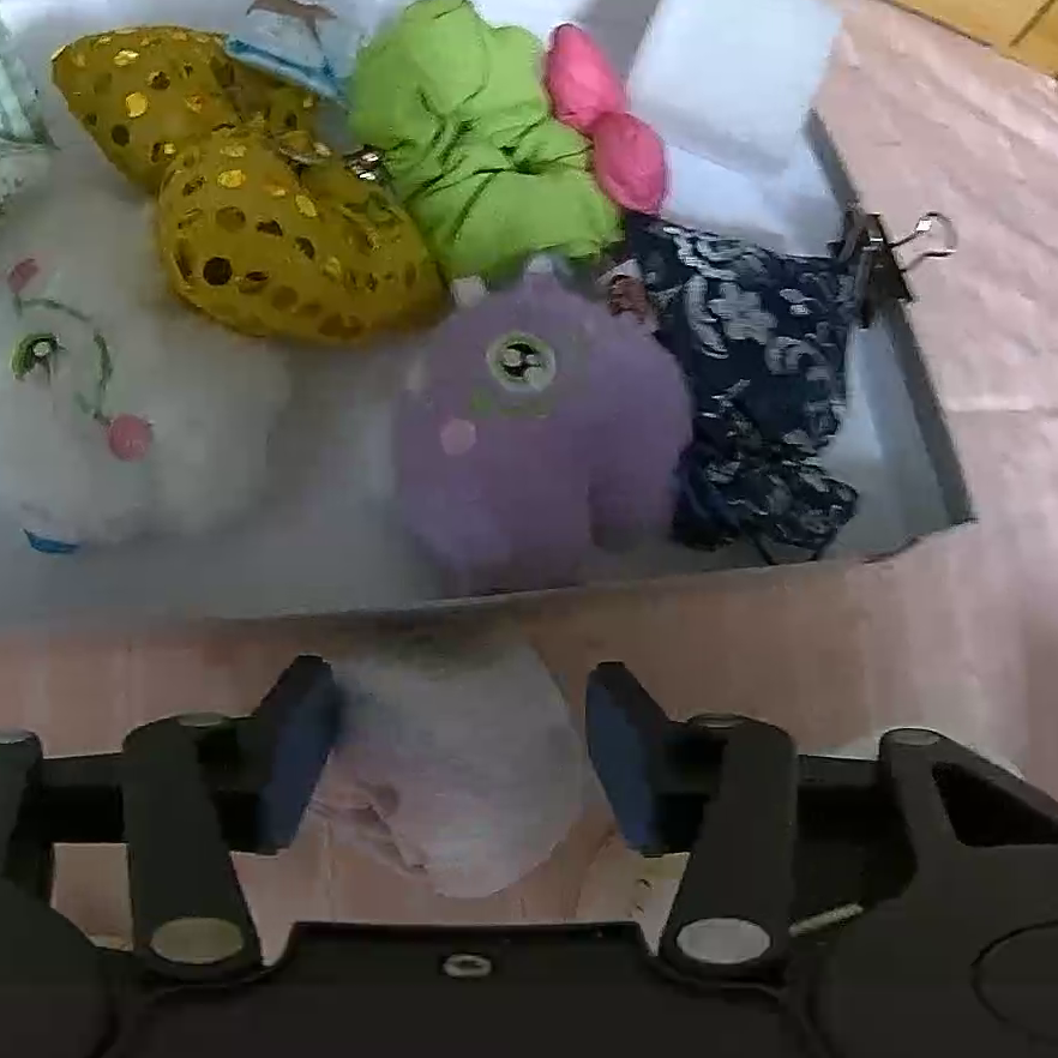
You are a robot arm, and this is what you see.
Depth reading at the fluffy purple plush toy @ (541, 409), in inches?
7.8

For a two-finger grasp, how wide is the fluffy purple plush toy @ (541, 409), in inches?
2.8

